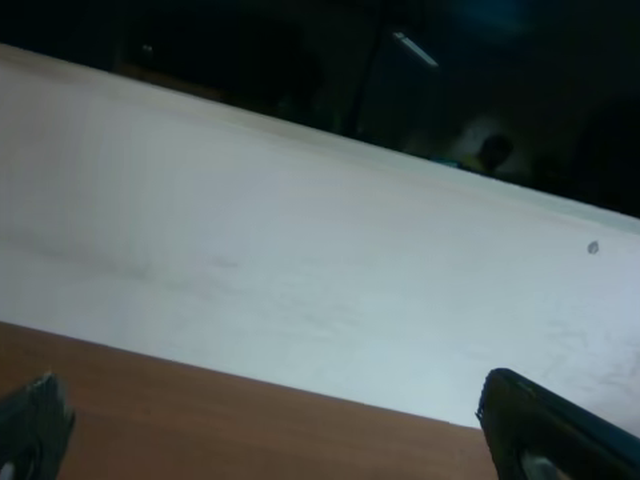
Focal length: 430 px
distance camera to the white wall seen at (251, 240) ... 62.2 centimetres.
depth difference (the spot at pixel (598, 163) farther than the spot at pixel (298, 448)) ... 14.2 centimetres.
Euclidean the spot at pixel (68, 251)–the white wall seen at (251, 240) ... 26.6 centimetres.
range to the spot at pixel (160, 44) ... 57.3 centimetres.
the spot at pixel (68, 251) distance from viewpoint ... 59.5 centimetres.
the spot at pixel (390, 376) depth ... 69.6 centimetres.
